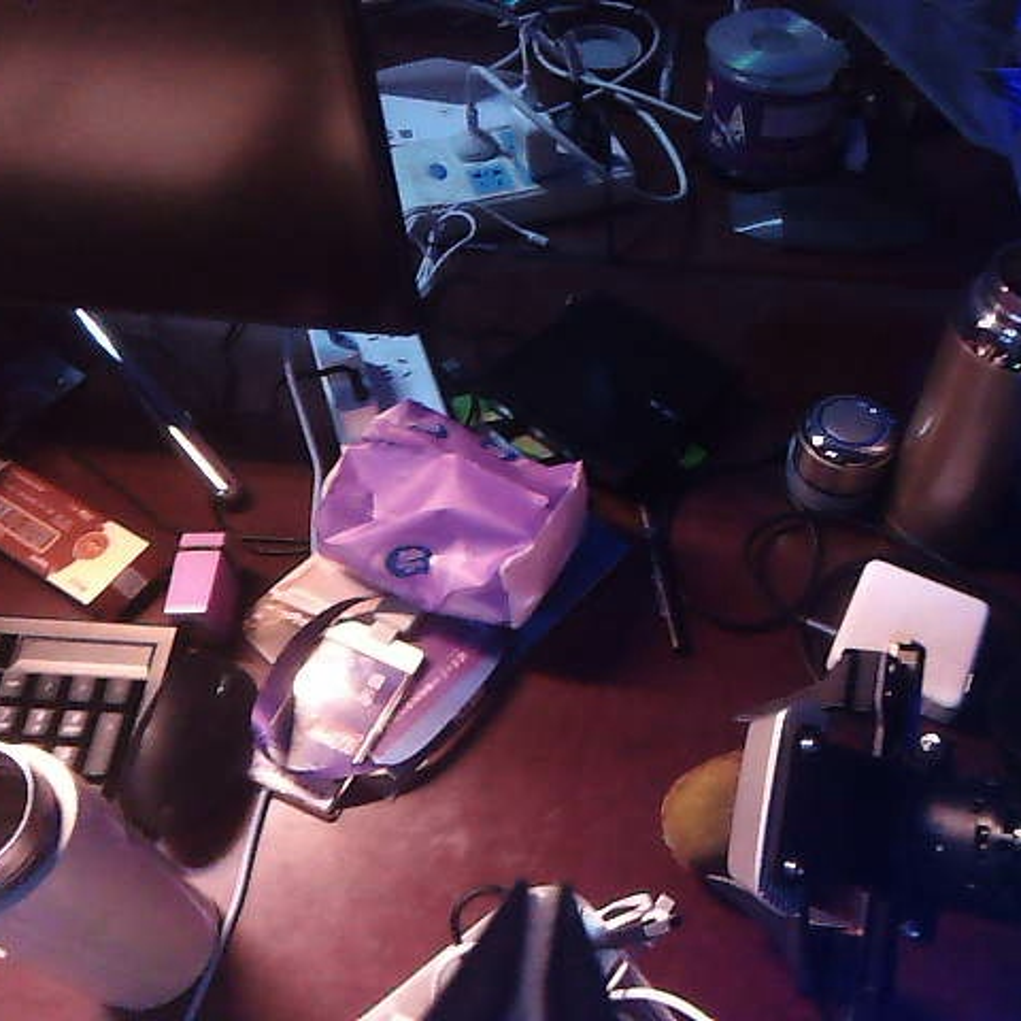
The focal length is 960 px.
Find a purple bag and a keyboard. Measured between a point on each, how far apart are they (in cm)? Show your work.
Purple bag: pixel (434, 511), depth ≈ 54.7 cm
Keyboard: pixel (60, 685), depth ≈ 53.7 cm
Gap across the image ≈ 22.6 cm
Depth gap = 54.7 - 53.7 = 1.0 cm
Total distance = √(gap across the image² + depth gap²) = √(22.6² + 1.0²) = 22.6 cm
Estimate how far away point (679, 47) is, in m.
1.004
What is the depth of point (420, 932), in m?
0.505
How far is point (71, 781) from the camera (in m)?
0.368
